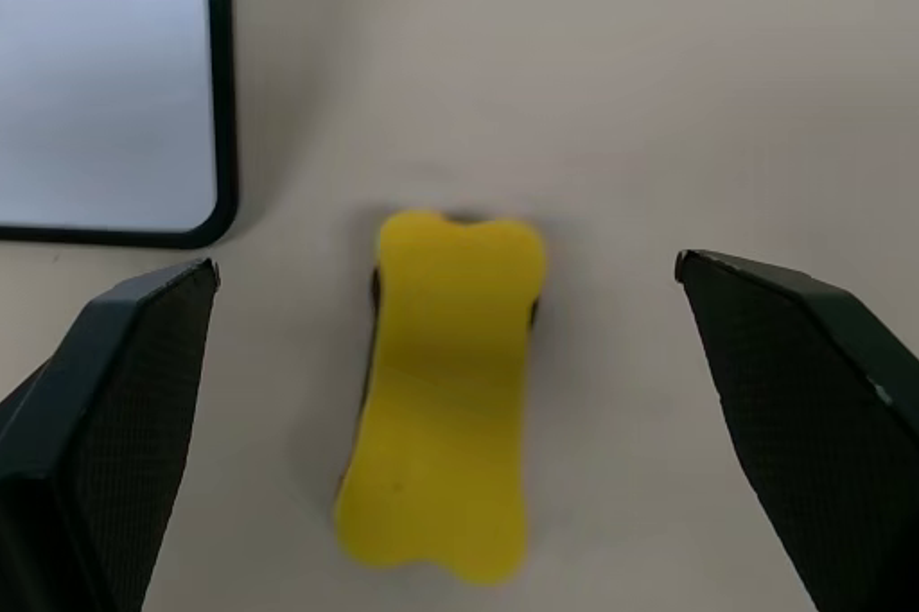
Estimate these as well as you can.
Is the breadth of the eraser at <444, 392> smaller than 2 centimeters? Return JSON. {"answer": false}
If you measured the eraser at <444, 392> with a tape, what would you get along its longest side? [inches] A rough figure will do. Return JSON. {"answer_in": 3}
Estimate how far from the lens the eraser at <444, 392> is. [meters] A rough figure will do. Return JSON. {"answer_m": 0.14}
